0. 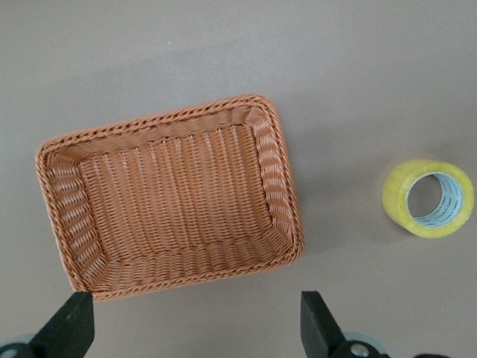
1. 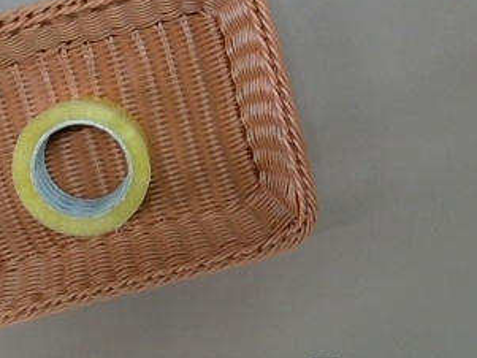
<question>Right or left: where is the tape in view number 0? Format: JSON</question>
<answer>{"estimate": "right"}</answer>
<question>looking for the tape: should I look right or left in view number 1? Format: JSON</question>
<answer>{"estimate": "left"}</answer>
